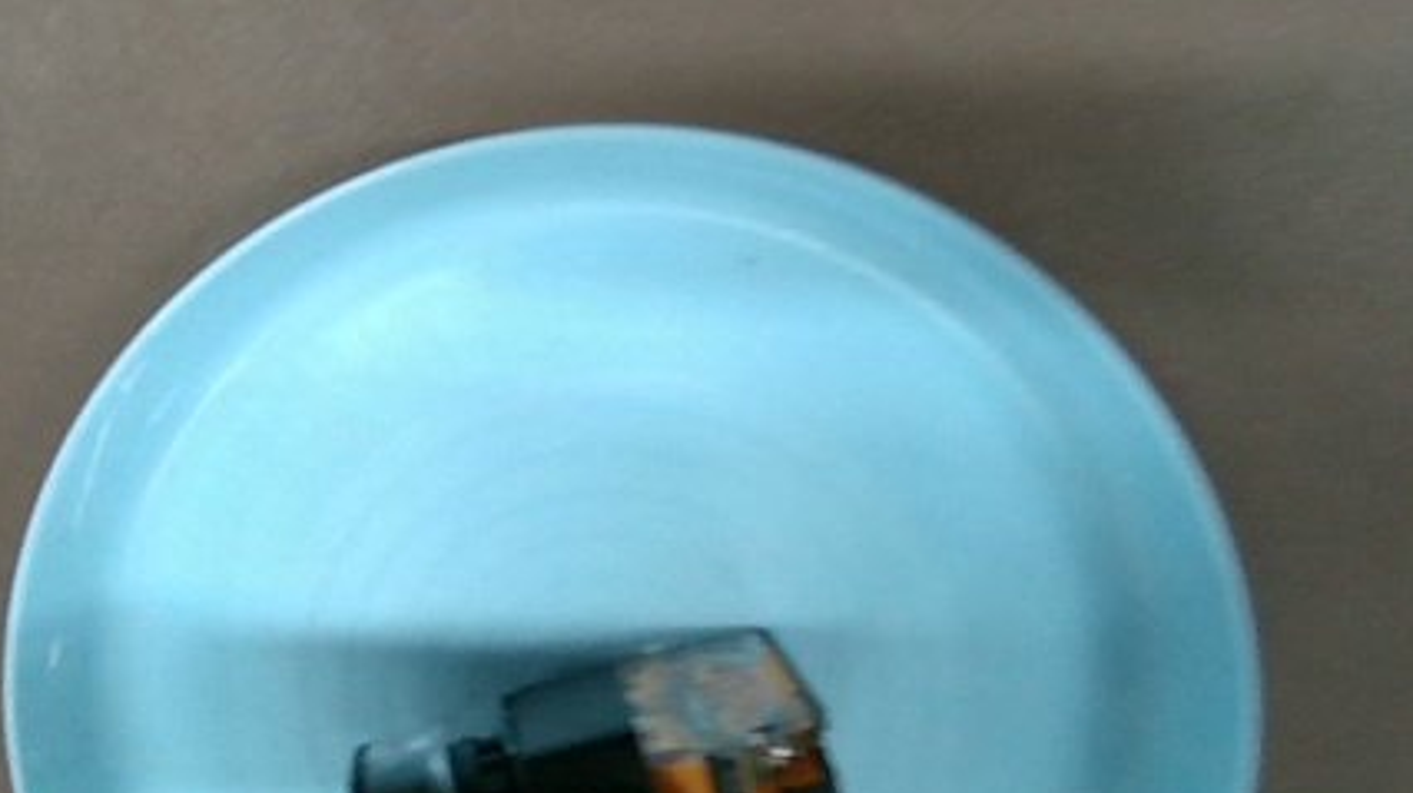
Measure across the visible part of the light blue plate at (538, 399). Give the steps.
Real span ~ 18.3 cm
Opposite edges: (8, 668), (1255, 668)
Span in pixels = 1255 - 8 = 1247 px
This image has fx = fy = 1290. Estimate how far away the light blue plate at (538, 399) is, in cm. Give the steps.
Distance = focal length * real span / span in pixels = 1290 * 18.3 / 1247 = 18.9 cm
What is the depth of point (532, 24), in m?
0.187
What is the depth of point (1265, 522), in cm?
19.5
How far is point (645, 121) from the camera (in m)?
0.189
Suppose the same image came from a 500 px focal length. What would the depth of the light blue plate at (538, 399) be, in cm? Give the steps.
Distance = focal length * real span / span in pixels = 500 * 18.3 / 1247 = 7.3 cm
